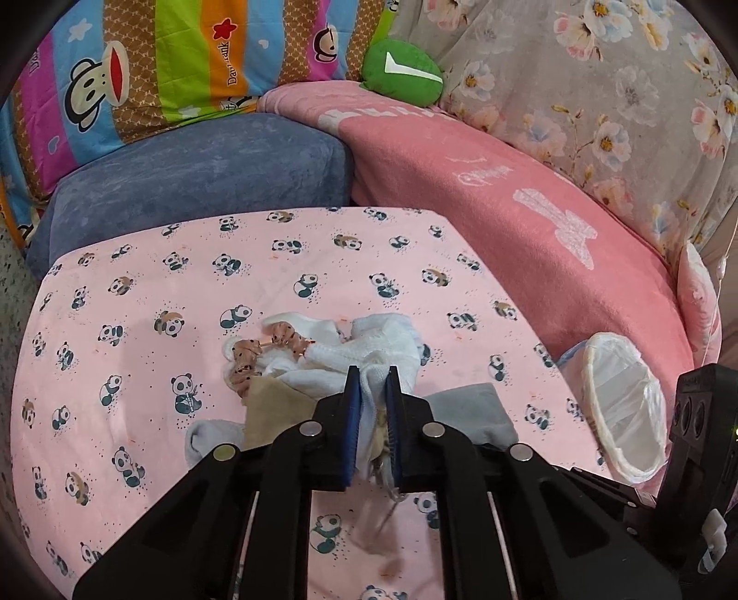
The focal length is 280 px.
(1) the point at (x=412, y=257) or the point at (x=208, y=168) nearer to camera
Solution: In this photo, of the point at (x=412, y=257) and the point at (x=208, y=168), the one closer to the camera is the point at (x=412, y=257).
(2) From this vantage point, how far off is the point at (x=518, y=431)? [centimetres] No need to be exact.
Solution: The camera is separated from the point at (x=518, y=431) by 23 centimeters.
(3) So how far away from us is the point at (x=478, y=214) in this picture? [centimetres] No need to be exact.
Solution: Seen from the camera, the point at (x=478, y=214) lies at a depth of 47 centimeters.
(4) Compared with the point at (x=459, y=117), is the point at (x=405, y=420) farther from the camera? Yes or no?
Solution: no
